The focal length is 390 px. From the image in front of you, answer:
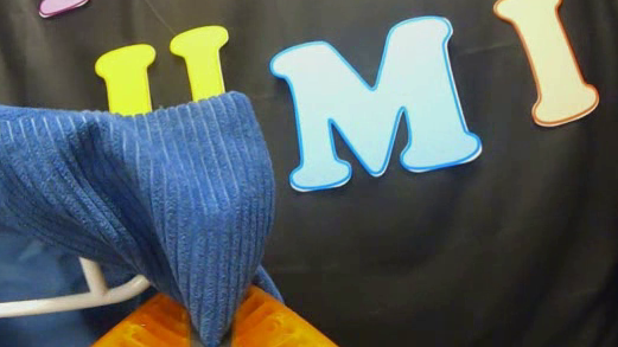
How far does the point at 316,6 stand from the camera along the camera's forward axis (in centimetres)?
65.8

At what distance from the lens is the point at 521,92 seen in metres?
0.615

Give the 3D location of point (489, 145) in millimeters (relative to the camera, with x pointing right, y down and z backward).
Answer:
(325, -40, -625)

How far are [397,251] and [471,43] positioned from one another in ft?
1.424

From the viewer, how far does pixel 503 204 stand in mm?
625

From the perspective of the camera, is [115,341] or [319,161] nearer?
[115,341]

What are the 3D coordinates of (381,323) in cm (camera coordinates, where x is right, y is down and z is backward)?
(14.7, 31.3, -64.0)

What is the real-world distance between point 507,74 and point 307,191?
439mm

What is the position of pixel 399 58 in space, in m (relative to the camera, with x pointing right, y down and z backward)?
(0.168, -0.220, -0.636)

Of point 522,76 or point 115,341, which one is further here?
point 522,76

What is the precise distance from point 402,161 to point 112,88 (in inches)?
25.18

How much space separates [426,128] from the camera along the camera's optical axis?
63.5 cm

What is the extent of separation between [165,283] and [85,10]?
36.49 inches

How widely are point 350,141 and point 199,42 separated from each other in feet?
1.244

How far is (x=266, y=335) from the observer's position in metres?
0.106

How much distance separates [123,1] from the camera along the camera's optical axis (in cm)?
71.5

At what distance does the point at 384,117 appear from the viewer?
64.4 cm

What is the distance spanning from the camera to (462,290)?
0.630 meters

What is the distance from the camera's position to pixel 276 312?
4.74 inches

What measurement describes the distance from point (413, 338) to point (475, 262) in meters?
0.188
